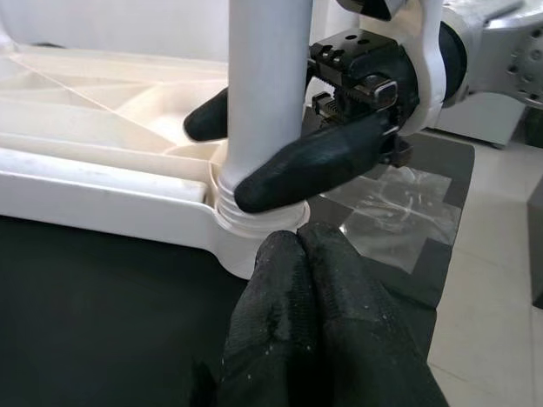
> Depth check: which is nearer the camera, the point at (366, 127) or the point at (270, 260)?
A. the point at (270, 260)
B. the point at (366, 127)
A.
> Tell me the distance from the viewpoint to the point at (374, 130).
A. 6 in
B. 4 in
C. 20 in
D. 11 in
A.
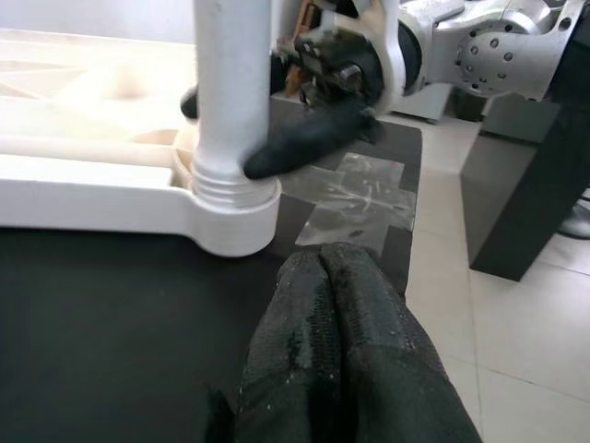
> Depth check: which is nearer the camera, the point at (378, 102) or the point at (222, 261)?
A. the point at (378, 102)
B. the point at (222, 261)
A.
> Tell me the distance from the viewpoint to the point at (248, 54).
A. 8 in
B. 12 in
A.
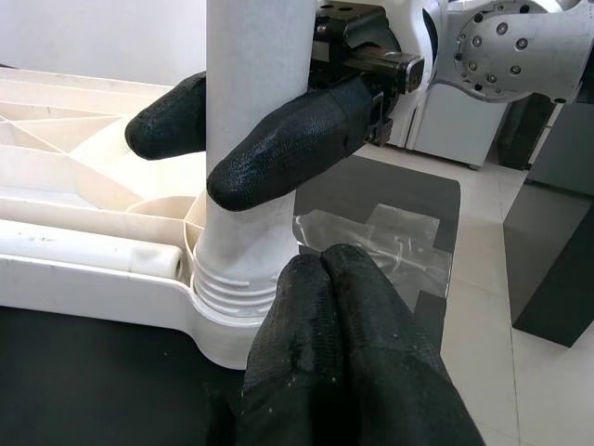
> Depth check: which is nearer the camera, the point at (248, 26) or the point at (550, 30)?
A. the point at (248, 26)
B. the point at (550, 30)
A.
> Tell me the distance from the viewpoint to the point at (329, 274).
A. 2 in
B. 3 in
B.
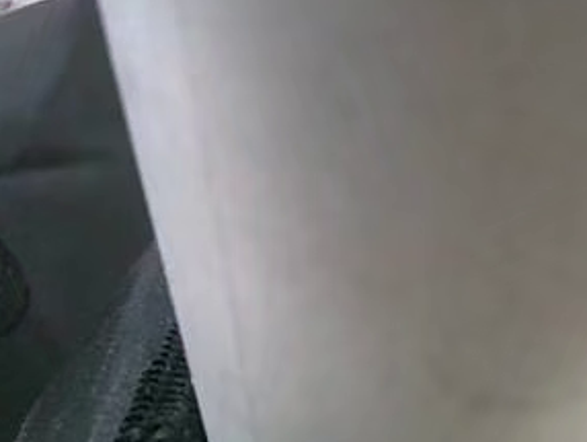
> Depth check: which is nearer the camera, the point at (68, 95) or the point at (13, 288)?
A. the point at (13, 288)
B. the point at (68, 95)
A.
> Tell me the distance from the viewpoint to the point at (11, 157).
A. 6 in
B. 13 in
B.
